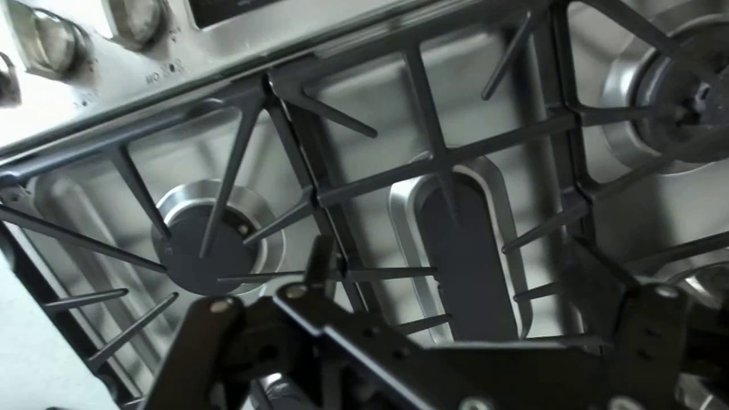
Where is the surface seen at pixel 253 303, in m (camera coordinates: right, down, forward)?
(-0.032, 0.027, 0.118)

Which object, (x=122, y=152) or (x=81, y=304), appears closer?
(x=122, y=152)

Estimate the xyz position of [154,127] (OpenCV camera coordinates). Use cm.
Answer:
(-16.4, -6.1, 32.1)

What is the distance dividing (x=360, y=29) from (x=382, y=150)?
11.4 cm

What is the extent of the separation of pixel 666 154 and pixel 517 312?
21.3 cm

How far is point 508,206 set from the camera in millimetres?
418

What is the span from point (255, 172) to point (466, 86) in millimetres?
217

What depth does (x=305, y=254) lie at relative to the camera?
44.7 cm

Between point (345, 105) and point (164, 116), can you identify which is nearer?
point (164, 116)

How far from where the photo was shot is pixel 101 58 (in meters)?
0.32

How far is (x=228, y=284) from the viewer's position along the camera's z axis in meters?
0.41

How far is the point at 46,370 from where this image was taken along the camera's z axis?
46.6 centimetres

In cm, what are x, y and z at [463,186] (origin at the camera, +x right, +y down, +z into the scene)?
(8.7, -1.9, 38.0)

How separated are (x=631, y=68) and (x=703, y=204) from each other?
20.1 centimetres

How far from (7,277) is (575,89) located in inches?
21.87

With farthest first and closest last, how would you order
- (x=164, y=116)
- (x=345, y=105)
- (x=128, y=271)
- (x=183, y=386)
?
1. (x=128, y=271)
2. (x=345, y=105)
3. (x=164, y=116)
4. (x=183, y=386)

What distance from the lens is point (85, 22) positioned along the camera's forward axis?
0.32 metres

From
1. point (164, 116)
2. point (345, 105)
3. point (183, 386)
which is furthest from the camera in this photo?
point (345, 105)

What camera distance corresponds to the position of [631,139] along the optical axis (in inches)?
14.94

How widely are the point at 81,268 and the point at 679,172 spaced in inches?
23.88

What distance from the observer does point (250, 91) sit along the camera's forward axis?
1.002ft

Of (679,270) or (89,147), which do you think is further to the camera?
(679,270)

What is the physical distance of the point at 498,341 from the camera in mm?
453
